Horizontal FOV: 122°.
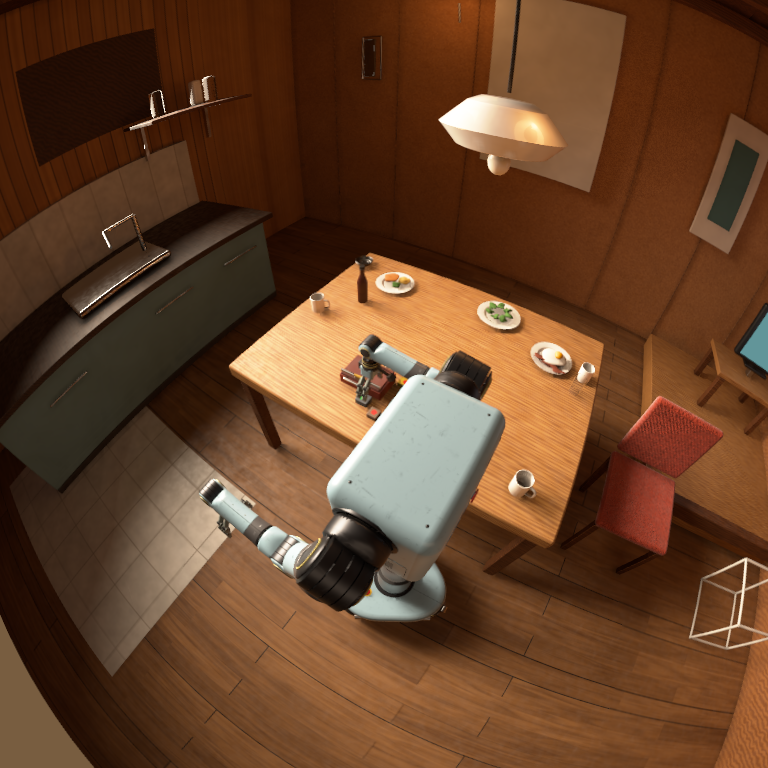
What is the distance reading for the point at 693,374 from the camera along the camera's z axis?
258.0 cm

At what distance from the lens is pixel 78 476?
202.0 centimetres

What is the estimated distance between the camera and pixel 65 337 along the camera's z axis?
1721mm

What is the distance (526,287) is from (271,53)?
3970 millimetres

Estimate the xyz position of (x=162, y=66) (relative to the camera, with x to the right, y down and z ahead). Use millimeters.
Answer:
(-1991, -2854, 1887)

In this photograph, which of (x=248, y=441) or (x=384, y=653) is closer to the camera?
(x=384, y=653)

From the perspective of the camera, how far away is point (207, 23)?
1.90m

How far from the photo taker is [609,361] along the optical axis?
2.90 m

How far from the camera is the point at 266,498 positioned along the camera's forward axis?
206.7cm

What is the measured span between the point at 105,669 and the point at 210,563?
3.560 feet

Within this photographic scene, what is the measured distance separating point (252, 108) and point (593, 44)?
11.260 feet

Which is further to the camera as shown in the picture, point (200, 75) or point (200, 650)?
point (200, 75)

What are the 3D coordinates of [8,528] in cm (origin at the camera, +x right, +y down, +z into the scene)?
(-308.1, 118.6, 161.4)

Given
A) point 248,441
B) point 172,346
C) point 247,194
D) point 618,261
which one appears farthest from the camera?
point 247,194

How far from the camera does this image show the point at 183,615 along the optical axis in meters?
1.54

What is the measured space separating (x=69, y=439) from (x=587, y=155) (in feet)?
15.23

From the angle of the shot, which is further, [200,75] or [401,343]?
[200,75]

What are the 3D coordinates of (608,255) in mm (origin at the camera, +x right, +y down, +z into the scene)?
(2175, -1245, 2871)

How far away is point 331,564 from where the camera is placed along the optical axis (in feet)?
1.55

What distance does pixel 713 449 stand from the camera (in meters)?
2.04

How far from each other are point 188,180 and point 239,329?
5.427 ft

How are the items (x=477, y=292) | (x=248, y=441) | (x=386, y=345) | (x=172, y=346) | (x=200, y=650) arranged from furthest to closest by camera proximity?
1. (x=172, y=346)
2. (x=248, y=441)
3. (x=477, y=292)
4. (x=200, y=650)
5. (x=386, y=345)

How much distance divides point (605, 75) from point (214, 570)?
174.68 inches
